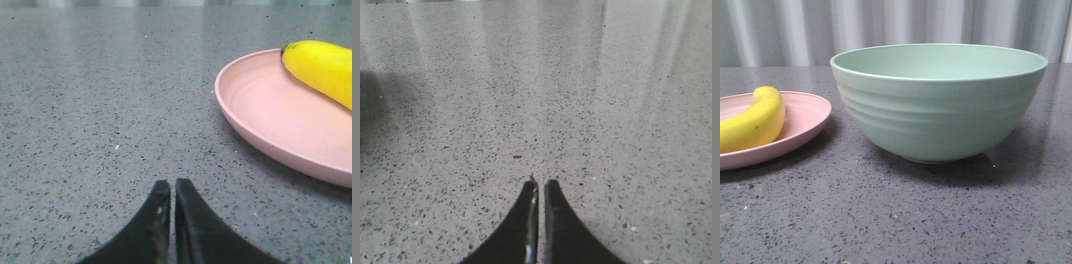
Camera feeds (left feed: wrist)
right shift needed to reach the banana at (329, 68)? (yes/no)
Yes
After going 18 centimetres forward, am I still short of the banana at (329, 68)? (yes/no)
No
